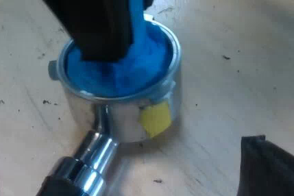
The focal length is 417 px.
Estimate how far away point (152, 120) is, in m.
0.19
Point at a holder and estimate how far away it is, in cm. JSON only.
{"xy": [123, 111], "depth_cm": 18.2}
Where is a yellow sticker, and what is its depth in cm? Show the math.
Position in the image: (154, 118)
Edge pixels: (141, 126), (170, 113)
Apparent size = √((170 - 141)² + (126 - 113)²) = 32 px
Actual size ≈ 1.5 cm
Distance from the camera = focal length · actual size / apparent size = 417 · 1.5 / 32 = 19.5 cm
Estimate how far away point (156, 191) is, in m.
0.20
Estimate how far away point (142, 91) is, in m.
0.18
